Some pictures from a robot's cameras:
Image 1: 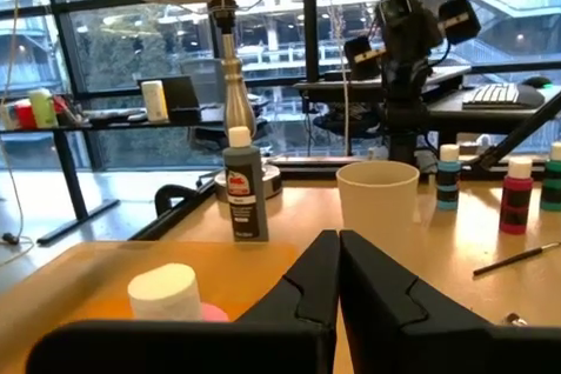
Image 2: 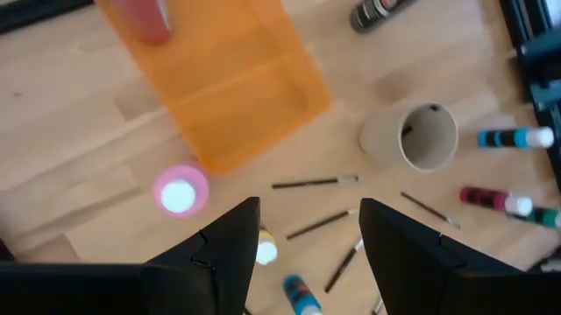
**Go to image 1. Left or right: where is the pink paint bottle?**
Right

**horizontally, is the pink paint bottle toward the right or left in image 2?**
Left

